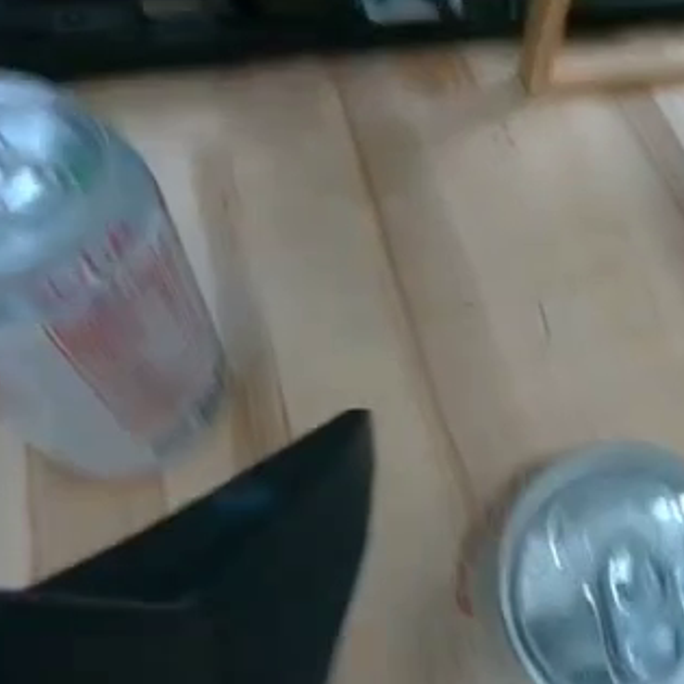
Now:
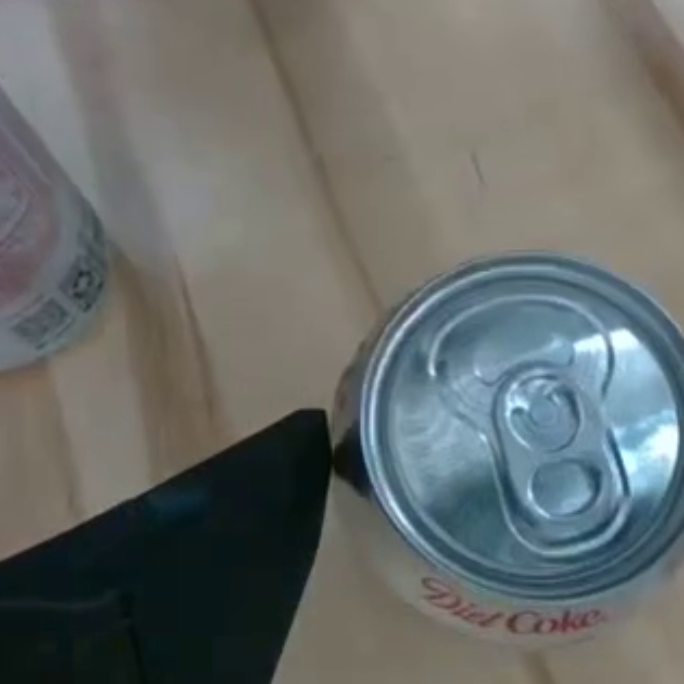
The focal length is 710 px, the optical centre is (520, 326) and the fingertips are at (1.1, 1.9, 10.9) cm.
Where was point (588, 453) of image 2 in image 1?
[673, 616]
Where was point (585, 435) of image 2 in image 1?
[670, 603]
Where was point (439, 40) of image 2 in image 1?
[517, 202]
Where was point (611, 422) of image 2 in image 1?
out of view
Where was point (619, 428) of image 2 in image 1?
out of view
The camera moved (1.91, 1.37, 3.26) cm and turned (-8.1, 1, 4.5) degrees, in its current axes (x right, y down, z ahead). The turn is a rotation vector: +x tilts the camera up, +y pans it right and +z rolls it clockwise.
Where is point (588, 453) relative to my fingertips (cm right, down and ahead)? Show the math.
In image 1: (673, 616)
Lens distortion: small
With the camera's turn undone = (673, 616) rotated by (8.1, -1, -4.5) degrees = (671, 492)
Disparity in x = 671 − 588 = 83 px
Pixels from centre = 671 − 520 = 151 px
Depth = (focal length × move right − pixels from centre × move ahead) ÷ disparity = (710 × 1.91 − 151 × 3.26) ÷ 83 = (1356.1 − 492.26) ÷ 83 = 863.84 ÷ 83 = 10.4 cm
Right of the camera = (x − centre x) × depth ÷ focal length = (588 − 520) × 10.4 ÷ 710 = 1.0 cm
Down from the camera = (y − centre y) × depth ÷ focal length = (453 − 326) × 10.4 ÷ 710 = 1.9 cm
Offset = (right, down, depth) − fingertips = (1.0, 1.9, 10.4) − (1.1, 1.9, 10.9) = (-0.1, 0.0, -0.5) cm
Between the fingers? yes
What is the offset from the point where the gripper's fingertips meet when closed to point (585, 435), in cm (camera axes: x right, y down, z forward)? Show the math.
In image 1: (670, 603)
Lens distortion: small
With the camera's turn undone = (670, 603) rotated by (8.1, -1, -4.5) degrees = (668, 481)
Disparity in x = 668 − 585 = 83 px
Pixels from centre = 668 − 520 = 148 px
Depth = (focal length × move right − pixels from centre × move ahead) ÷ disparity = (710 × 1.91 − 148 × 3.26) ÷ 83 = (1356.1 − 482.48) ÷ 83 = 873.62 ÷ 83 = 10.5 cm
Right of the camera = (x − centre x) × depth ÷ focal length = (585 − 520) × 10.5 ÷ 710 = 1.0 cm
Down from the camera = (y − centre y) × depth ÷ focal length = (435 − 326) × 10.5 ÷ 710 = 1.6 cm
Offset = (right, down, depth) − fingertips = (1.0, 1.6, 10.5) − (1.1, 1.9, 10.9) = (-0.1, -0.3, -0.4) cm
Between the fingers? yes
